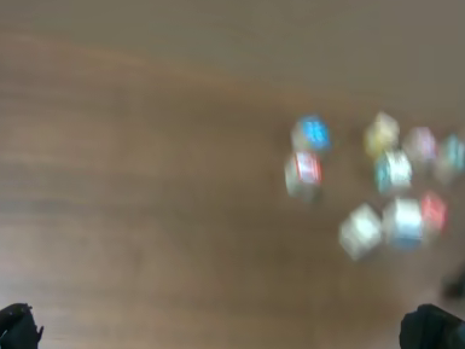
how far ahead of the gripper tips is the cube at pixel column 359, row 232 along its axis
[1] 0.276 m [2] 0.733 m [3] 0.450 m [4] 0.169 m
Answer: 1
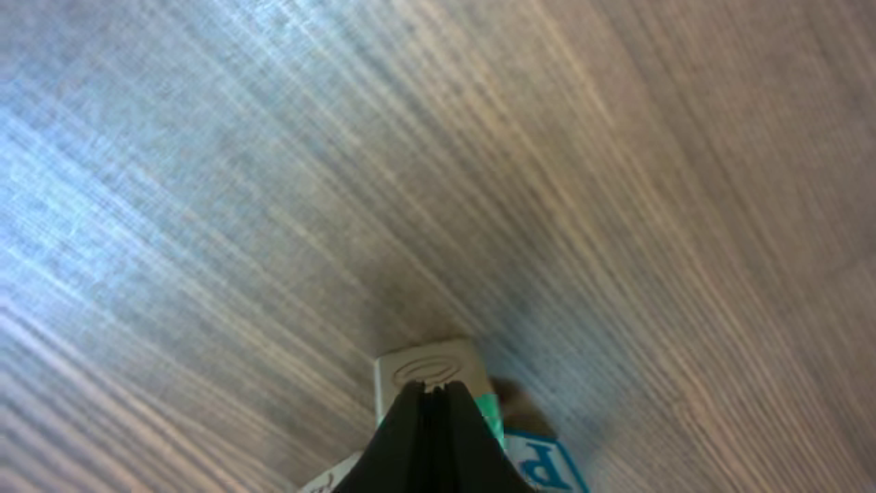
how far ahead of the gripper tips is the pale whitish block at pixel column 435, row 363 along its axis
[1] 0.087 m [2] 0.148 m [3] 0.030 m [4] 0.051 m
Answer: 3
